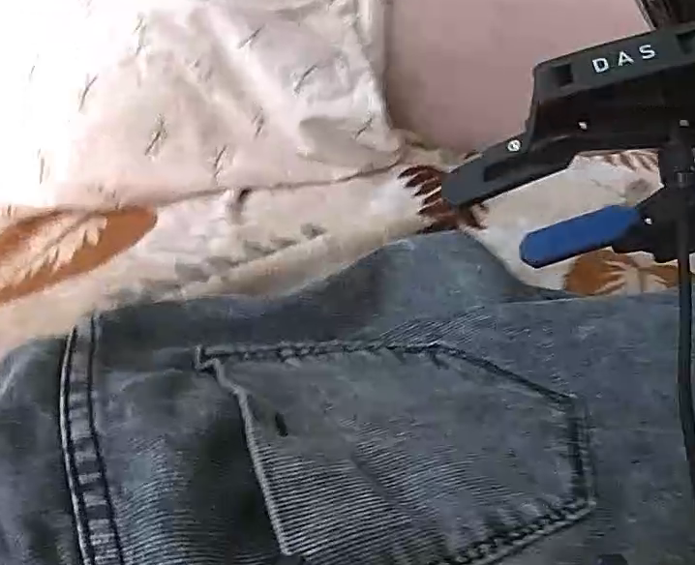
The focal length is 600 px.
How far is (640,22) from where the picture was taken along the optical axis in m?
0.581

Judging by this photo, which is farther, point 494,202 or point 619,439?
point 494,202

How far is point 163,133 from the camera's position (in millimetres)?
370

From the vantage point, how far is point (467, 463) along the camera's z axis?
0.175 m

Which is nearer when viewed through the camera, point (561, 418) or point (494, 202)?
point (561, 418)

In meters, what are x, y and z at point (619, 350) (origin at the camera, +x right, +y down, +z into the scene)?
(0.112, 0.026, 0.227)

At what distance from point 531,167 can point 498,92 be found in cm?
35.6

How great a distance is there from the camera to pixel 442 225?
0.372 metres

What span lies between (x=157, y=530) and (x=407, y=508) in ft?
0.229

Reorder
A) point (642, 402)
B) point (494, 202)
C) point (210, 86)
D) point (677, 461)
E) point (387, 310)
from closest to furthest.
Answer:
point (677, 461) → point (642, 402) → point (387, 310) → point (210, 86) → point (494, 202)

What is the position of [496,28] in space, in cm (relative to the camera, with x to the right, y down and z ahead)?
(12.8, -24.8, 51.9)

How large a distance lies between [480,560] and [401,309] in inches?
4.89

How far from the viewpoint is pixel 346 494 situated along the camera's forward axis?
15.4 centimetres

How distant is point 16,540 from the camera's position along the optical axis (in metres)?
0.120

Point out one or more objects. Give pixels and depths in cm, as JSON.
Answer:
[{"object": "white pillow", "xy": [184, 40], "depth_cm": 35.8}, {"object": "leaf-patterned blanket", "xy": [3, 259], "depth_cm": 32.4}]

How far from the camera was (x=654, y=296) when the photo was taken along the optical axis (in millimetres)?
260

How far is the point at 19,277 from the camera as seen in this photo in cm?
31.1

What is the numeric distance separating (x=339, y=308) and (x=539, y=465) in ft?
0.342
